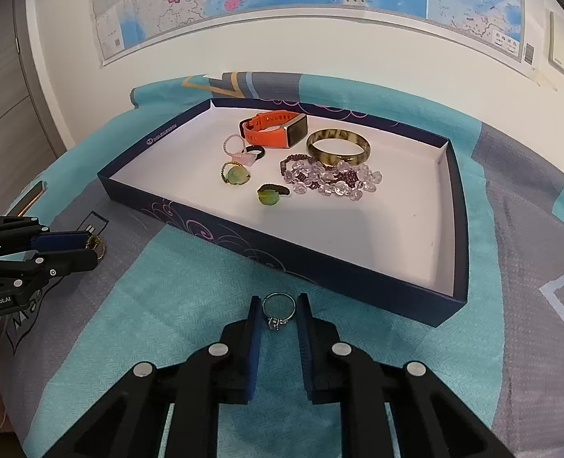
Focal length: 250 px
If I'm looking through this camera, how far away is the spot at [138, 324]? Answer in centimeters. It's about 12.0 cm away.
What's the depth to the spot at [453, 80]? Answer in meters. The depth is 0.210 m.
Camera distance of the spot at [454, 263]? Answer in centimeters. About 11.5 cm.
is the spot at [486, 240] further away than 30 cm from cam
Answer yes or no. no
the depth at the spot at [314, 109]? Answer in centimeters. Estimated at 24.5 cm.
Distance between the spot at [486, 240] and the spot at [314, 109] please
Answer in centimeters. Somewhere around 21.2 cm.
